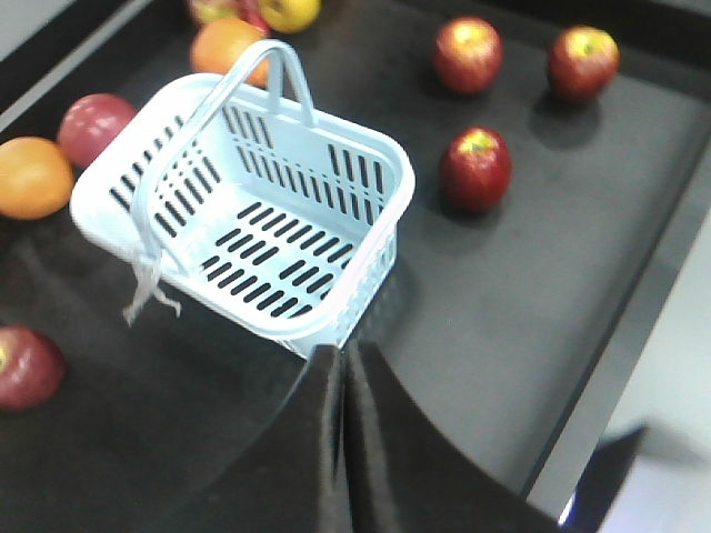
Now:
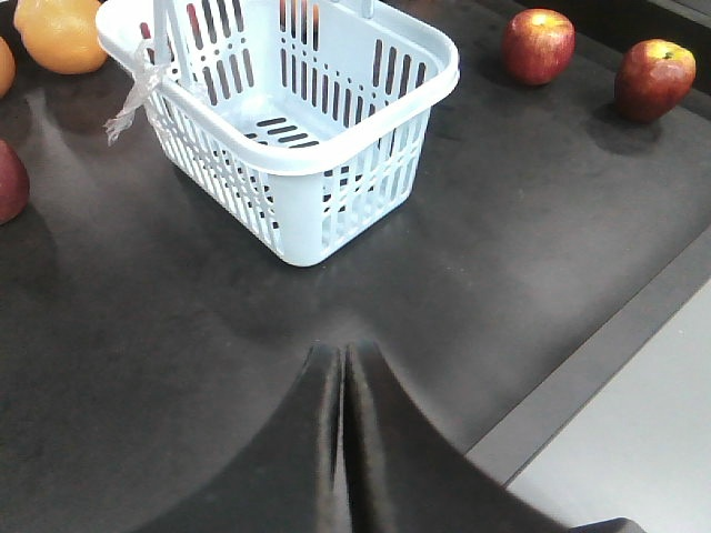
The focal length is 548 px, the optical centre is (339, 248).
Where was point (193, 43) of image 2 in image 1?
[159, 178]
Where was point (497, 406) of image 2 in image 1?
[521, 444]
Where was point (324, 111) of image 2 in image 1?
[294, 191]
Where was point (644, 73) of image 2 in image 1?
[572, 71]
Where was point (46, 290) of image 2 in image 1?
[116, 449]
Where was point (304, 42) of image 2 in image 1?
[258, 142]
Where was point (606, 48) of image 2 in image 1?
[531, 24]
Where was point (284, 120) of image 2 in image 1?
[260, 204]
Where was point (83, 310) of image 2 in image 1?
[155, 458]
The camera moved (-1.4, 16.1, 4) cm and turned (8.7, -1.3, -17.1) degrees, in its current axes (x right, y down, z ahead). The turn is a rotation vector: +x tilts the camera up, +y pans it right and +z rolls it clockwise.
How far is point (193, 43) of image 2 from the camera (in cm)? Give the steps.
Match in image 1: (159, 178)
Lens distortion: small
Without the rotation = (159, 178) rotated by (-8.7, 1.3, 17.1) degrees = (191, 214)
Parallax in y = 214 − 43 = 171 px
Pixels from centre = 214 − 248 = -34 px
Depth = (focal length × move down − pixels from centre × move ahead) ÷ parallax = (548 × 16.1 − (-34) × 4) ÷ 171 = (8822.8 − (-136)) ÷ 171 = 8958.8 ÷ 171 = 52.4 cm
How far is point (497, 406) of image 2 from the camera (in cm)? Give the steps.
Match in image 1: (521, 444)
Lens distortion: small
Without the rotation = (521, 444) rotated by (-8.7, 1.3, 17.1) degrees = (465, 597)
Parallax in y = 597 − 406 = 191 px
Pixels from centre = 597 − 248 = 349 px
Depth = (focal length × move down − pixels from centre × move ahead) ÷ parallax = (548 × 16.1 − 349 × 4) ÷ 191 = (8822.8 − 1396) ÷ 191 = 7426.8 ÷ 191 = 38.9 cm
